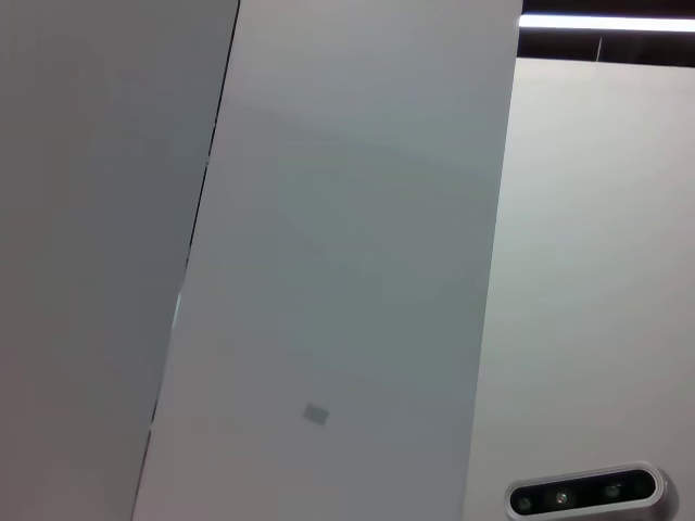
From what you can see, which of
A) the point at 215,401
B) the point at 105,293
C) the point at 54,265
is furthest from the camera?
the point at 215,401

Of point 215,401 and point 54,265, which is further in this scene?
point 215,401

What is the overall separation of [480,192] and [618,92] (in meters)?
1.212

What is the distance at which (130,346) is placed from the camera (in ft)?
2.493

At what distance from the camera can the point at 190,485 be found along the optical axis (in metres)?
0.822

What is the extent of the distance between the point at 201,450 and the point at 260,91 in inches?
19.15

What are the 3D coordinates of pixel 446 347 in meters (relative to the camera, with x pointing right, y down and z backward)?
(0.139, 0.110, -0.863)

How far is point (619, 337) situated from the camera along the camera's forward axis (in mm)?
1761

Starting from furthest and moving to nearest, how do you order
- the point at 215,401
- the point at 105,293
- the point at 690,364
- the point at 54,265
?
1. the point at 690,364
2. the point at 215,401
3. the point at 105,293
4. the point at 54,265

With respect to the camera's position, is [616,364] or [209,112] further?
[616,364]

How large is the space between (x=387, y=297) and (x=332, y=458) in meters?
0.216

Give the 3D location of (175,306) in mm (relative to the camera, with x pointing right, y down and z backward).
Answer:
(-213, 55, -858)

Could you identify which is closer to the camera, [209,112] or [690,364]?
[209,112]

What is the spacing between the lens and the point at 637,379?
1740 millimetres

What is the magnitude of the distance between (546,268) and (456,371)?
1.028 m

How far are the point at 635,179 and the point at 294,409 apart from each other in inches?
54.65

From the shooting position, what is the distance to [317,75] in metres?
0.928

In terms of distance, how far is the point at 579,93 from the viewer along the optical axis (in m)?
1.886

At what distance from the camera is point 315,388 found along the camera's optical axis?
0.849 m

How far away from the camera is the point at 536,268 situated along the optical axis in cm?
179.6

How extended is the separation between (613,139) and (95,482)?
1.639m

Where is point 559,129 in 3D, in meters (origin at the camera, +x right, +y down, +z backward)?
(0.615, -0.377, -1.865)

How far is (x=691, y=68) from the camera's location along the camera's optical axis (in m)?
1.890
